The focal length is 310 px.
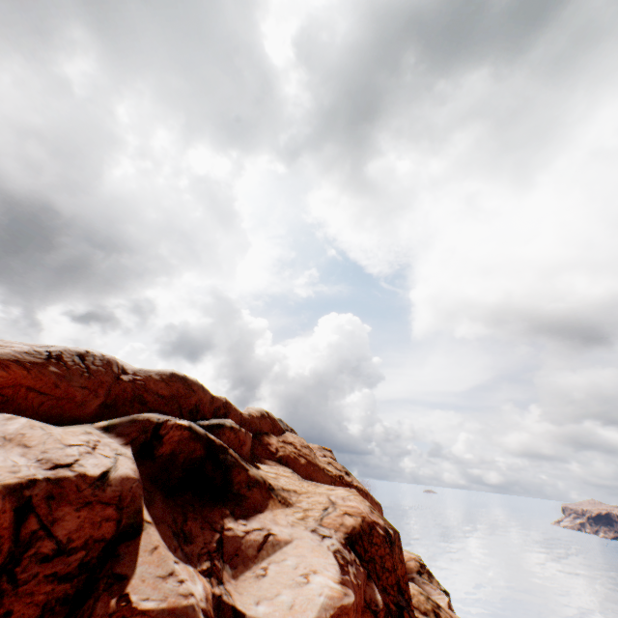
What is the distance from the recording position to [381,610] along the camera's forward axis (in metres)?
15.1

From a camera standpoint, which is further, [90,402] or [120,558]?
[90,402]

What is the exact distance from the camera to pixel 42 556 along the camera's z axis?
421 inches

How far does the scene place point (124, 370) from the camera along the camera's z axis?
2450 cm

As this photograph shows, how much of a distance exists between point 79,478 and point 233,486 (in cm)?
898

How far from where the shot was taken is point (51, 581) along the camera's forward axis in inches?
416

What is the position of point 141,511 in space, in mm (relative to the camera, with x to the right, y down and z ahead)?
(-7383, 8915, 13617)

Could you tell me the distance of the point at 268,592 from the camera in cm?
1327

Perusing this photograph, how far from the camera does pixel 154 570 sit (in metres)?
11.6

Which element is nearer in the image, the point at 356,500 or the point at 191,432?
the point at 191,432

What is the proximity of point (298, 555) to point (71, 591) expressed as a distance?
939 centimetres

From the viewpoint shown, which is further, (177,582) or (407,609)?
(407,609)

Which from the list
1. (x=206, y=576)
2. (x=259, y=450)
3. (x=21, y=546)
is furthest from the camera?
(x=259, y=450)

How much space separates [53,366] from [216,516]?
14.1 m

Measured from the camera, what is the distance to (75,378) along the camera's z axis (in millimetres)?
20625

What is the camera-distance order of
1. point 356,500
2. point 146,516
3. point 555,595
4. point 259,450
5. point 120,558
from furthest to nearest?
point 555,595
point 259,450
point 356,500
point 146,516
point 120,558

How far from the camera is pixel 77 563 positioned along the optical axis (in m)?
11.2

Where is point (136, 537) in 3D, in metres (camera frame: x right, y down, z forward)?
(-7.10, 9.41, 12.73)

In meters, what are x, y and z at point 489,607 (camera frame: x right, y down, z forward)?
(39.45, 65.47, 67.69)

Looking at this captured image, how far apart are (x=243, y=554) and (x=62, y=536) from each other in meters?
7.88

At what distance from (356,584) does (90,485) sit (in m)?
12.7

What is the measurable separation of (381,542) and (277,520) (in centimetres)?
667

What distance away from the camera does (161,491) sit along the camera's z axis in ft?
54.1
